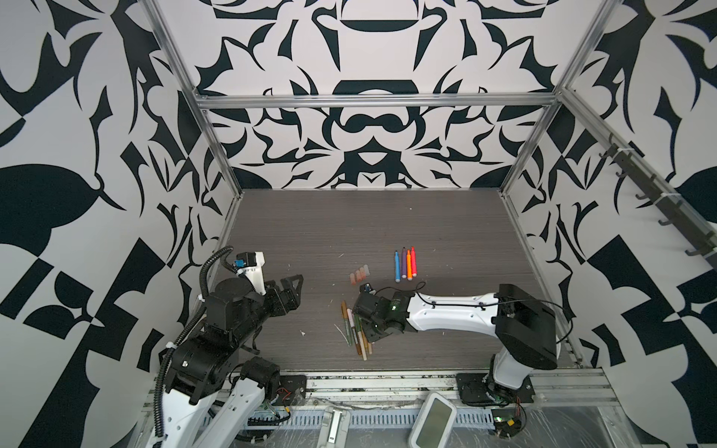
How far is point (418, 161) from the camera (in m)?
1.168
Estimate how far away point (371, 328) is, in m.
0.746
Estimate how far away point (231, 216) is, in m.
1.208
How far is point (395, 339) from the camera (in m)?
0.845
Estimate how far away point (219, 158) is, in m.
1.104
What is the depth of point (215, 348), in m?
0.447
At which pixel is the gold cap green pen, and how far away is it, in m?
(350, 340), 0.832 m
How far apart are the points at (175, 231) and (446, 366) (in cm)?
90.0
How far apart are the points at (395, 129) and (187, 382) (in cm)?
94.9
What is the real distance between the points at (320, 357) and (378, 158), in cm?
75.4
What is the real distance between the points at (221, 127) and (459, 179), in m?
0.981
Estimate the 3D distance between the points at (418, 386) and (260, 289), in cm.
51.0
